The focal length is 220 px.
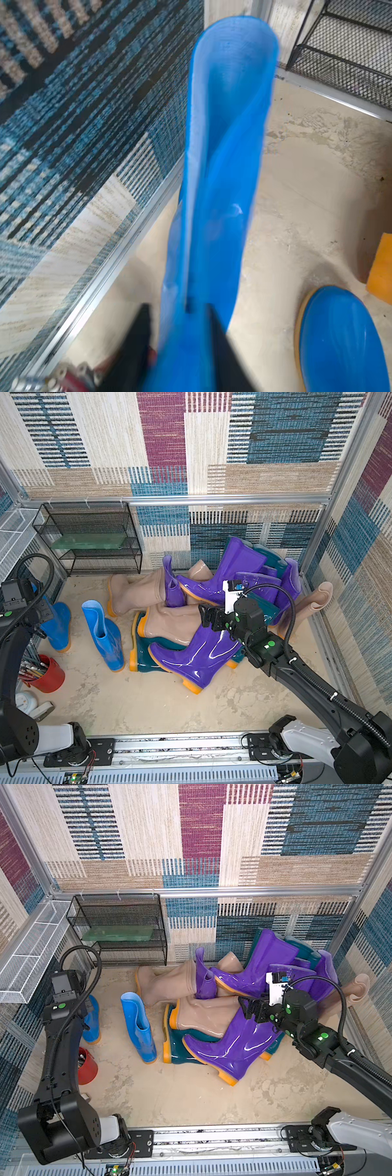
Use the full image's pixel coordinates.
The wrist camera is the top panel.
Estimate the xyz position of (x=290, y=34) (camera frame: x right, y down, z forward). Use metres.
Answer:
(0.161, -0.262, 0.387)

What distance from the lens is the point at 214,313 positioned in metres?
0.089

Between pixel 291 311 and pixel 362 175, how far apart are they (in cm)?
22.2

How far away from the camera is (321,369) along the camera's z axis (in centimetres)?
24.9

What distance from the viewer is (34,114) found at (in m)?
0.150

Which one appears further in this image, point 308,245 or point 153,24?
point 308,245

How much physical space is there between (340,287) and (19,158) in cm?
38.1

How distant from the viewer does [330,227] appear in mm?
333

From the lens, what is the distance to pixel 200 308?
0.324ft

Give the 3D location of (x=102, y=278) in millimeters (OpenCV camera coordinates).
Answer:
(-143, 116, 325)

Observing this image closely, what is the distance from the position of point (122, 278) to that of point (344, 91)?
0.470m

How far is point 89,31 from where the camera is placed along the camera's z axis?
6.10 inches

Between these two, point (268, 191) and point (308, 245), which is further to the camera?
point (268, 191)

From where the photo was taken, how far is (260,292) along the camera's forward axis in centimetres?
30.8

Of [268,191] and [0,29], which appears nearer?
[0,29]

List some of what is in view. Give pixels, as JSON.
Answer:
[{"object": "bright blue rain boot", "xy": [225, 142]}]

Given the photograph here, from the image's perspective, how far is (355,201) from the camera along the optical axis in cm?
34.4

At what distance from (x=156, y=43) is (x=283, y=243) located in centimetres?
28.8
